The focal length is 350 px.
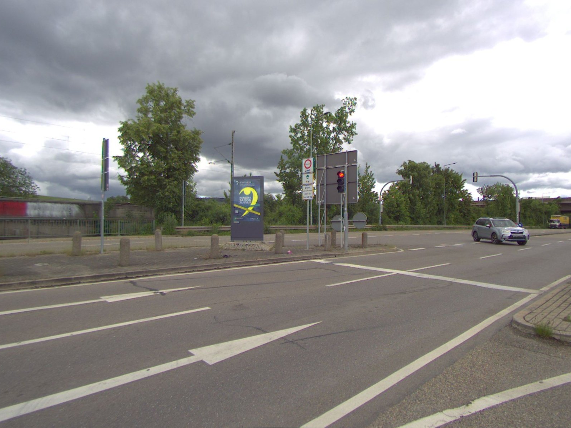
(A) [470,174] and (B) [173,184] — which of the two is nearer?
(B) [173,184]

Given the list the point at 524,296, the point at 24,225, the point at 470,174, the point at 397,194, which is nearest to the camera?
the point at 524,296

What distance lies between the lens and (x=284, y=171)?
35430 millimetres

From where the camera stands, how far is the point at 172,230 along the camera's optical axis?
22990 mm

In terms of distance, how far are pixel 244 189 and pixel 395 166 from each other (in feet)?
147

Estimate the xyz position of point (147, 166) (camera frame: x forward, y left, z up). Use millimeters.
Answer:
(23490, 9308, 3110)

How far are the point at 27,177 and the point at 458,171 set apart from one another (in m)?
68.6

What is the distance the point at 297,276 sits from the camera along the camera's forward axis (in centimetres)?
851

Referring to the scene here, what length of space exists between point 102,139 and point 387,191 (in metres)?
45.4

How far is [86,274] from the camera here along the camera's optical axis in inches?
300

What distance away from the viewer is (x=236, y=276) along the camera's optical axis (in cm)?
836

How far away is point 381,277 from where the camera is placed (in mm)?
8657

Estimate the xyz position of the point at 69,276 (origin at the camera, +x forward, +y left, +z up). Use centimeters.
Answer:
(740, 462, -128)

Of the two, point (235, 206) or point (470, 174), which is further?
point (470, 174)

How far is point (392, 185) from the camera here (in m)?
52.4

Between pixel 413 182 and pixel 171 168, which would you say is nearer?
pixel 171 168

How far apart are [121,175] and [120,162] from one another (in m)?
1.55

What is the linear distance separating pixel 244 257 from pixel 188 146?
17.4 metres

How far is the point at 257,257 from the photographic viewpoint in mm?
10950

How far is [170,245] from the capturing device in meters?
13.8

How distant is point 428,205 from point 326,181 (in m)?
45.2

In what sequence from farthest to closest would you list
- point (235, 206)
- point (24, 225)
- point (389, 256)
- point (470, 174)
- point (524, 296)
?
point (470, 174) > point (24, 225) > point (235, 206) > point (389, 256) > point (524, 296)

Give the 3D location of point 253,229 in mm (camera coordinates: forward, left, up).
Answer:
(14694, 1323, -621)
